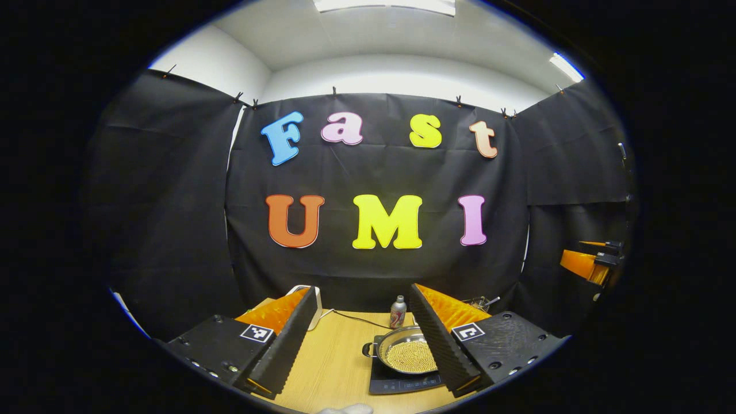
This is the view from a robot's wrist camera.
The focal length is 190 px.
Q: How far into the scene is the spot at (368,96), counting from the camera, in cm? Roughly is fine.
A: 79 centimetres.
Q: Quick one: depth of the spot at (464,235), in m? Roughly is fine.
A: 0.78 metres.
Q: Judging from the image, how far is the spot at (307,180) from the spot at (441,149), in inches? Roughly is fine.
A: 26 inches.
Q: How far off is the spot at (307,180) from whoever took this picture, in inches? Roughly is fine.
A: 31 inches.
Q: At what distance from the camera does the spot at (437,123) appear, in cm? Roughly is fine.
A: 79 centimetres.
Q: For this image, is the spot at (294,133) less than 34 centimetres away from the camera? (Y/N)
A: N.
